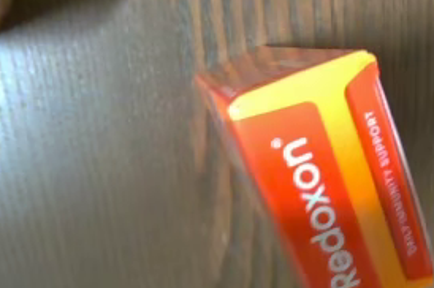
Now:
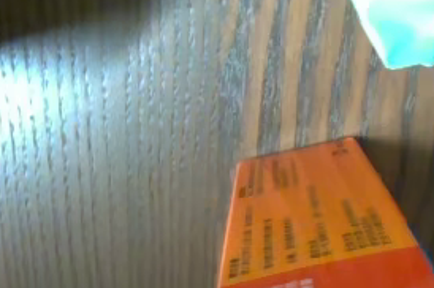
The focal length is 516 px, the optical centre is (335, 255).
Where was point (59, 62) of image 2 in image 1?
[71, 24]
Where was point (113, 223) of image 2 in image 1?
[119, 131]
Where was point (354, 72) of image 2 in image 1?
[255, 4]
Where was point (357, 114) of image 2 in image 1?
[262, 31]
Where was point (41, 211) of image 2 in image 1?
[71, 129]
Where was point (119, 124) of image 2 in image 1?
[114, 59]
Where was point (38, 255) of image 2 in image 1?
[72, 162]
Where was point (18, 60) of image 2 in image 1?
[45, 27]
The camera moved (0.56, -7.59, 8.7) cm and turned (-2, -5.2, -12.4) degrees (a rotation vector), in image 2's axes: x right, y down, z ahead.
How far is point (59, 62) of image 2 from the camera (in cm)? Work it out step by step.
Match in image 1: (71, 24)
Lens distortion: small
Corrected for the turn = (71, 24) rotated by (2, 5.2, 12.4) degrees = (179, -35)
Disparity in x = 179 - 59 = 120 px
Pixels from centre = 179 - 335 = -156 px
Depth = (focal length · move right - pixels from centre · move ahead) / disparity = (516 · 0.56 - (-156) · 8.7) / 120 = (288.96 - (-1357.2)) / 120 = 1646.16 / 120 = 13.7 cm
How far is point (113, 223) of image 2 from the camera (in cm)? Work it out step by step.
Match in image 1: (119, 131)
Lens distortion: small
Corrected for the turn = (119, 131) rotated by (2, 5.2, 12.4) degrees = (202, 78)
Disparity in y = 78 - 223 = -145 px
Pixels from centre = 78 - 255 = -177 px
Depth = (focal length · move down - pixels from centre · move ahead) / disparity = (516 · (-7.59) - (-177) · 8.7) / (-145) = (-3916.44 - (-1539.9)) / (-145) = -2376.54 / (-145) = 16.4 cm
